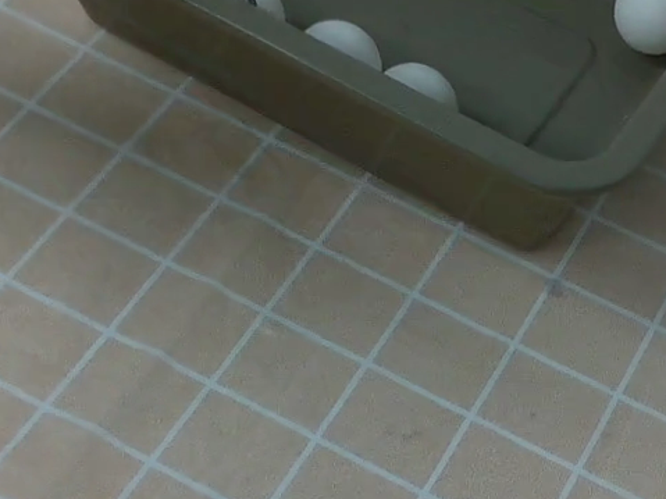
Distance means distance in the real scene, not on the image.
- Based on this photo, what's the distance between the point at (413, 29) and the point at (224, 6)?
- 0.142 m.
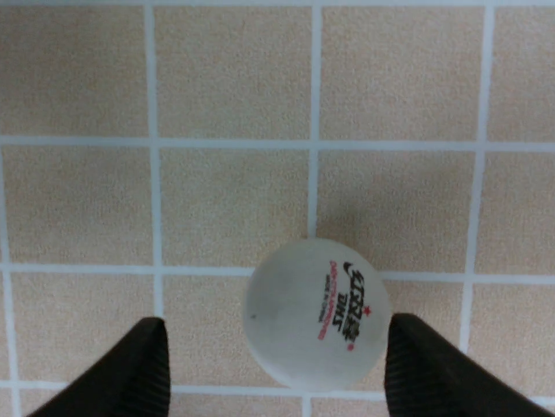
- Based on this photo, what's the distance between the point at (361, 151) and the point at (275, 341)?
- 0.062 m.
